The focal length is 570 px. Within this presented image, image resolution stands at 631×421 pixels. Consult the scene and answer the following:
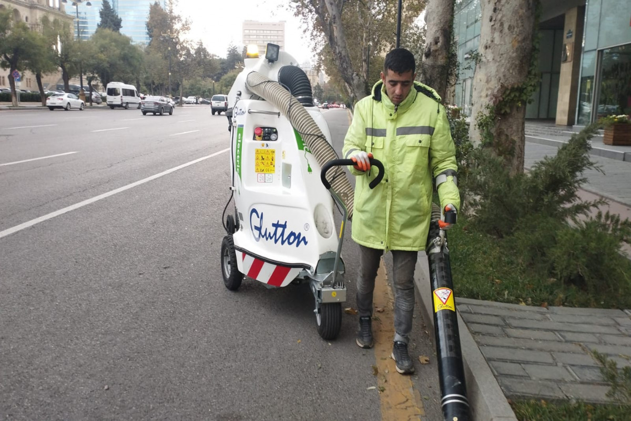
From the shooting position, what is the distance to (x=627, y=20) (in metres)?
17.8

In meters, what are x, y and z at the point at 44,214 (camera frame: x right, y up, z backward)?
(-3.35, -0.05, -7.10)

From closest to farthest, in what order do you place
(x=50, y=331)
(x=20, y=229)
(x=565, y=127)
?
(x=50, y=331) < (x=20, y=229) < (x=565, y=127)

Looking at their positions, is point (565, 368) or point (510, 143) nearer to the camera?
point (565, 368)

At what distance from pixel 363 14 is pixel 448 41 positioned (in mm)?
25895

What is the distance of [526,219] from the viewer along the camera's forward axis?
521 centimetres

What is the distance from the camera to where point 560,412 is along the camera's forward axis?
2783 millimetres

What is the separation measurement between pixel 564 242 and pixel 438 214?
1.41m

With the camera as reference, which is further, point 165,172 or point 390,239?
point 165,172

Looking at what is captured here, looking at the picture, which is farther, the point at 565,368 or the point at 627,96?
the point at 627,96

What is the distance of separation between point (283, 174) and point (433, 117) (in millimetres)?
1338

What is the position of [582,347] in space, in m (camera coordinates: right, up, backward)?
(1.67, -0.86, -3.59)

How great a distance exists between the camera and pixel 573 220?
197 inches

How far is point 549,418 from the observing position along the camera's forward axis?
108 inches

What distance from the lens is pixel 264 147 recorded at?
4.35 m

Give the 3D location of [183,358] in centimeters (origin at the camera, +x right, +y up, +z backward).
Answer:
(-81, -92, -355)

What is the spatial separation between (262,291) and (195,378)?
1.60 metres

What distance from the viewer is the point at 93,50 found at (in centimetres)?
5881

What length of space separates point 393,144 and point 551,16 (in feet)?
96.4

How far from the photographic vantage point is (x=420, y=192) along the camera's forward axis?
3.43m

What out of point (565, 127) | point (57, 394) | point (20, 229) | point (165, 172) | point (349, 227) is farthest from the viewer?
point (565, 127)

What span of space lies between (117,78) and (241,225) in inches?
2855

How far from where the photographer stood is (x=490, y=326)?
390 cm
